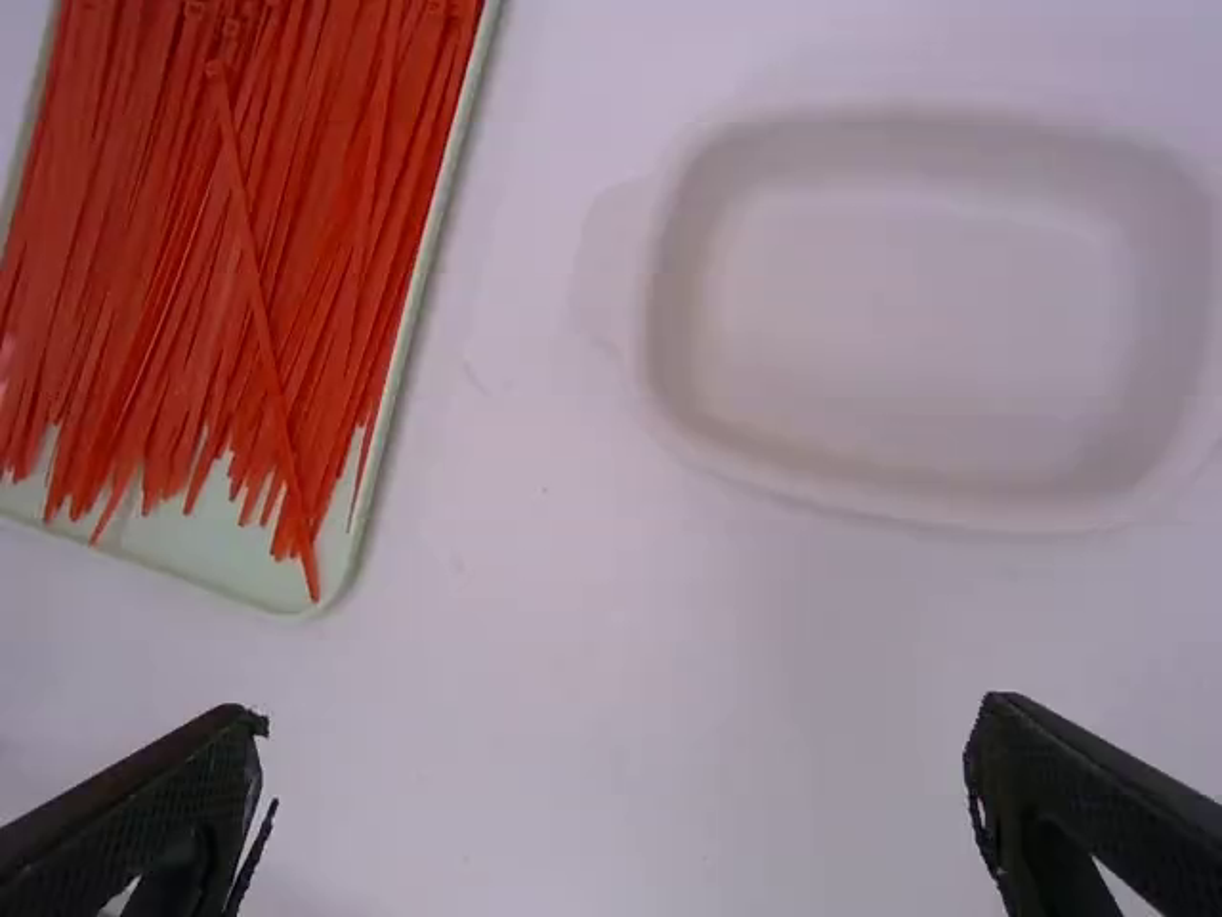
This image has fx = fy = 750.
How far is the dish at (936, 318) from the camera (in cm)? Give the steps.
Real size ~ 13.8 cm
Edge pixels: (902, 504), (950, 115)
Size in the image = sqrt((950 - 902)**2 + (504 - 115)**2) = 392 px
Distance = focal length * real size / size in the image = 750 * 13.8 / 392 = 26.4 cm
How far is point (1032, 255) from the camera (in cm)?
27.6
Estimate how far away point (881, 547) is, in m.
0.284
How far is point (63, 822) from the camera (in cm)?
6.5
